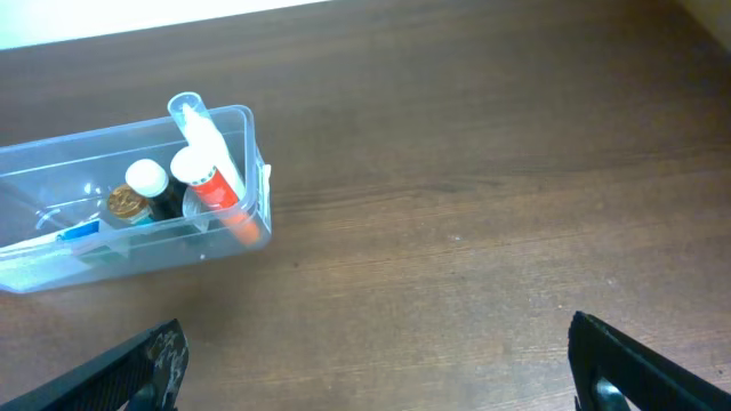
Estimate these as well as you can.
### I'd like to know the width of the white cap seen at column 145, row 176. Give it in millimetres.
35

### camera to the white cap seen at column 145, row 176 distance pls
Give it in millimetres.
327

